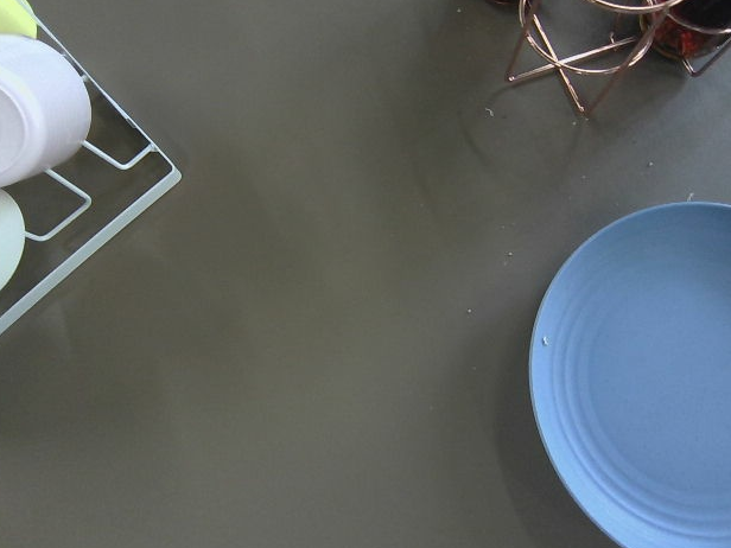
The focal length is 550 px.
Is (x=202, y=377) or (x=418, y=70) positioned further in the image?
(x=418, y=70)

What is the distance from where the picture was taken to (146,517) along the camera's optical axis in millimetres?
341

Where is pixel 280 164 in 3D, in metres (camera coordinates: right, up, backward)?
(-0.060, 0.078, -0.391)

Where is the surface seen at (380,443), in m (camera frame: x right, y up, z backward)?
(0.009, -0.107, -0.350)

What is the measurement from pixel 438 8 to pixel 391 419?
0.303 metres

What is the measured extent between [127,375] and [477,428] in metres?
0.229

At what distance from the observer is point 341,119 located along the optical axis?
1.306 ft

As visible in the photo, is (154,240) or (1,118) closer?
(1,118)

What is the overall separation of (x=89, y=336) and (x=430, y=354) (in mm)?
226

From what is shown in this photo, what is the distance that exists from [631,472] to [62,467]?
0.356m

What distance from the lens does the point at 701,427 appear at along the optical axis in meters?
0.346

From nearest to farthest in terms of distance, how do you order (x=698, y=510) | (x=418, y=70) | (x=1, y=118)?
(x=1, y=118) < (x=698, y=510) < (x=418, y=70)

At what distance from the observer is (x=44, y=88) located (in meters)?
0.253

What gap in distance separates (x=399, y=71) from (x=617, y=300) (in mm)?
222

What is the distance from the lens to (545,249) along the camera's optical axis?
376 mm

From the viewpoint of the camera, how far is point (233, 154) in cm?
39.3

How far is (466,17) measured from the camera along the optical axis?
415 mm

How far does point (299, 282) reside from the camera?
37.3 cm

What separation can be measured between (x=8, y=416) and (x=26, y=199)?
14.8 cm

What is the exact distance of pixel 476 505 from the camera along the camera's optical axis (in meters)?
0.341

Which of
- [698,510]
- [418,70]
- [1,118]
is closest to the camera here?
[1,118]

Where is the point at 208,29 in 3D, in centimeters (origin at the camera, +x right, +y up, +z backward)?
(-11.9, 18.5, -41.5)
